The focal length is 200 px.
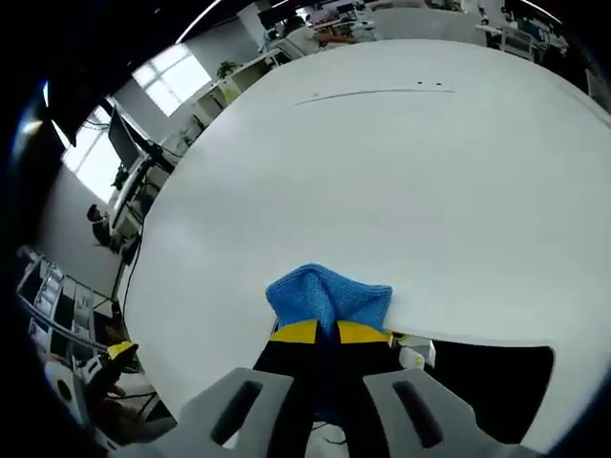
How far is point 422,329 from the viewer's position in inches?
4.48

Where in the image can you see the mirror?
[487,377]

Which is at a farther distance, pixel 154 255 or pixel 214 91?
pixel 214 91

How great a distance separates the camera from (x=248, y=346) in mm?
158

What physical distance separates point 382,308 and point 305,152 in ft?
0.735

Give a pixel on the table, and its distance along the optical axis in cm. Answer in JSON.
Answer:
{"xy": [383, 172], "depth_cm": 19.6}

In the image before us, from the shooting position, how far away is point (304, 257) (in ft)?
0.601

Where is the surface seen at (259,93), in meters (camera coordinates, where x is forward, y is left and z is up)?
(0.571, 0.201, 0.492)

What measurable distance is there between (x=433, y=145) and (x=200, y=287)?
333 millimetres

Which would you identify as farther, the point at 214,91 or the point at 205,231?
the point at 214,91

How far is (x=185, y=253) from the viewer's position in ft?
0.866

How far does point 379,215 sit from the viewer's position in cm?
17.4

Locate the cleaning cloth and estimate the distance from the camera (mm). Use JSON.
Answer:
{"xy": [329, 298], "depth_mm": 114}

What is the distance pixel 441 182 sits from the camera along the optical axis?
0.539 feet

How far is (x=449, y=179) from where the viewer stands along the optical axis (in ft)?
0.531

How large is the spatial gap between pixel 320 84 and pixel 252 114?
0.635 ft

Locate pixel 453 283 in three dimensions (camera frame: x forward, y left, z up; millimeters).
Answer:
(121, -104, -39)

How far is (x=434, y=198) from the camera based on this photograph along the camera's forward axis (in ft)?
0.524

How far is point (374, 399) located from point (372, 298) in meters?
0.070
